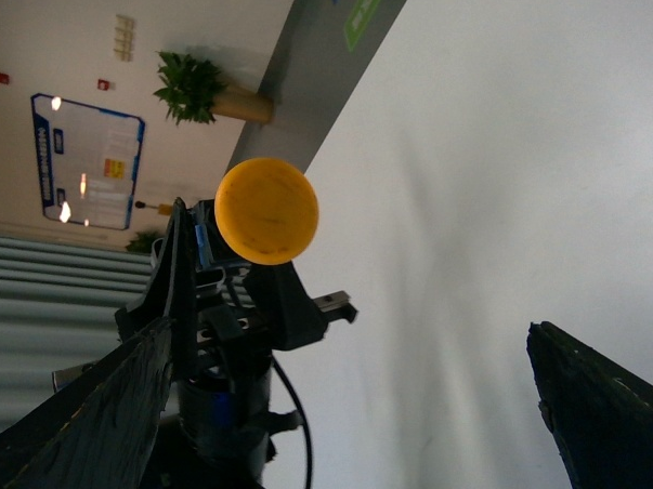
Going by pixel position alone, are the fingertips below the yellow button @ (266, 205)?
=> yes
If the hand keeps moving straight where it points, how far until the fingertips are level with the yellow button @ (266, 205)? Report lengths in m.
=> 0.076 m
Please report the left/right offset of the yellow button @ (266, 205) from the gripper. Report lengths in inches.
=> 0.9 in to the left
